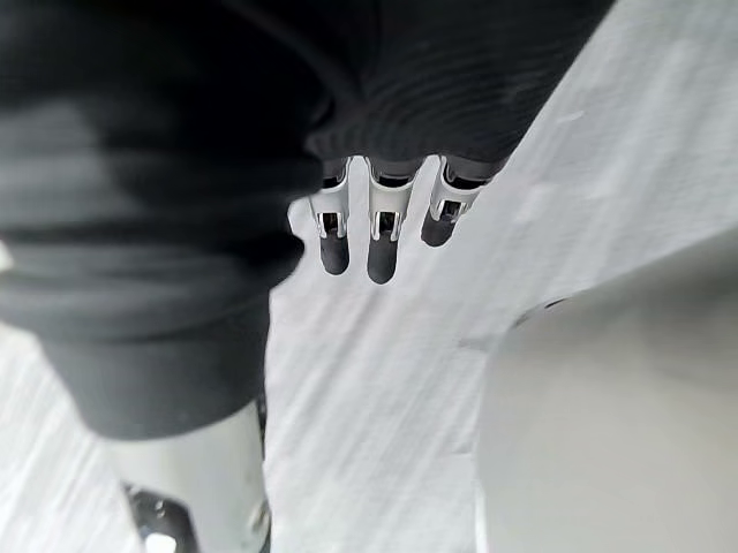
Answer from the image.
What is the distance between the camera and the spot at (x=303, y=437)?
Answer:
~0.682 meters
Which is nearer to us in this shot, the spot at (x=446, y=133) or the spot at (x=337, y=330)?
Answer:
the spot at (x=446, y=133)
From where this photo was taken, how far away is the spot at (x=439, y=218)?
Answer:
~0.159 meters
